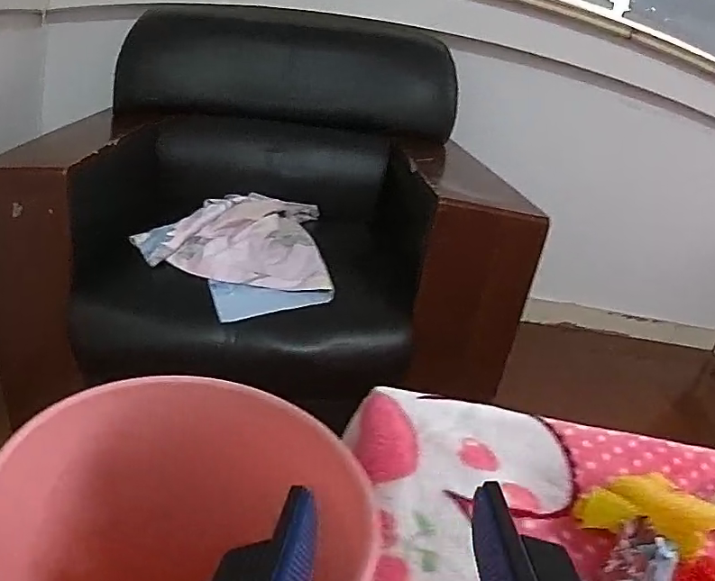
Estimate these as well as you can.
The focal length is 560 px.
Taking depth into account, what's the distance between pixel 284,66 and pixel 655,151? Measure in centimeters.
111.2
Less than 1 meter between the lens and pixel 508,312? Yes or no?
Yes.
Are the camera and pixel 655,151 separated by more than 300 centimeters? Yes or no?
No.
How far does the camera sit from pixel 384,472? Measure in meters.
0.346
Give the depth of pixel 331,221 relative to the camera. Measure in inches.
48.5
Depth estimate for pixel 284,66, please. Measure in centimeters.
121.0
